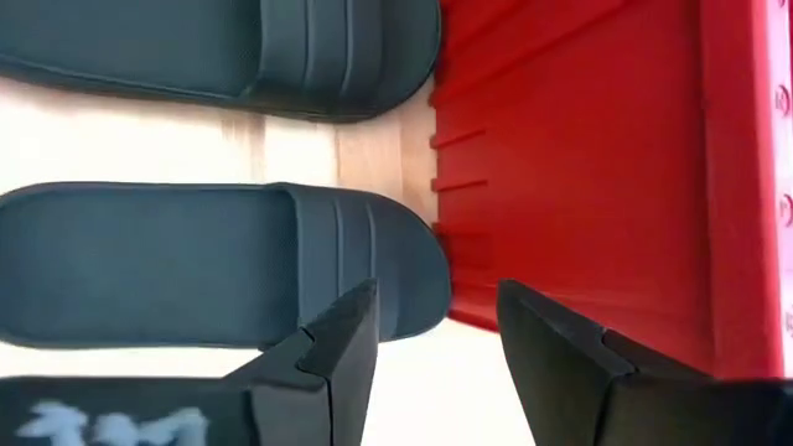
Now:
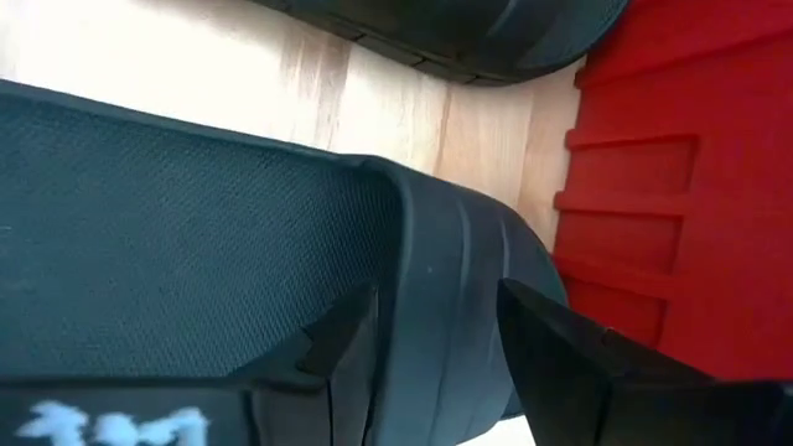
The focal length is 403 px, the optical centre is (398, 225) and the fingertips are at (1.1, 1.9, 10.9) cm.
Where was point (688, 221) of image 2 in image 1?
[491, 181]
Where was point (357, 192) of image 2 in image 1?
[277, 206]
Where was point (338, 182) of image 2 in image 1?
[266, 202]
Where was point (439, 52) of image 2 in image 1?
[316, 112]
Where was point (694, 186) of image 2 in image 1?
[491, 159]
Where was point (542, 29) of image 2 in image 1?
[375, 84]
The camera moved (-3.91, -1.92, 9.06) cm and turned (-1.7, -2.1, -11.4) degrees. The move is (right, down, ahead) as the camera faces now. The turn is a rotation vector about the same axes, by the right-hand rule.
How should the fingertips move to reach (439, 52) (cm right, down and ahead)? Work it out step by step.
In image 1: (316, 112)
Lens distortion: small
Without the rotation = (316, 112) rotated by (1.7, 2.1, 11.4) degrees = (356, 87)
Disparity in x = 356 − 439 = -83 px
Pixels from centre = 356 − 398 = -42 px
Depth = (focal length × move right − pixels from centre × move ahead) / disparity = (403 × (-3.91) − (-42) × 9.06) / (-83) = (-1575.73 − (-380.52)) / (-83) = -1195.21 / (-83) = 14.4 cm
Right of the camera = (x − centre x) × depth / focal length = (439 − 398) × 14.4 / 403 = 1.5 cm
Down from the camera = (y − centre y) × depth / focal length = (52 − 225) × 14.4 / 403 = -6.2 cm
Offset = (right, down, depth) − fingertips = (1.5, -6.2, 14.4) − (1.1, 1.9, 10.9) = (0.4, -8.1, 3.5) cm
Is that point where the fingertips would close? no
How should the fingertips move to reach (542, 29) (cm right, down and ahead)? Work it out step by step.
In image 1: (375, 84)
Lens distortion: small
Without the rotation = (375, 84) rotated by (1.7, 2.1, 11.4) degrees = (419, 70)
Disparity in x = 419 − 542 = -123 px
Pixels from centre = 419 − 398 = 21 px
Depth = (focal length × move right − pixels from centre × move ahead) / disparity = (403 × (-3.91) − 21 × 9.06) / (-123) = (-1575.73 − 190.26) / (-123) = -1765.99 / (-123) = 14.4 cm
Right of the camera = (x − centre x) × depth / focal length = (542 − 398) × 14.4 / 403 = 5.1 cm
Down from the camera = (y − centre y) × depth / focal length = (29 − 225) × 14.4 / 403 = -7.0 cm
Offset = (right, down, depth) − fingertips = (5.1, -7.0, 14.4) − (1.1, 1.9, 10.9) = (4.0, -8.9, 3.5) cm
Is that point where the fingertips would close? no
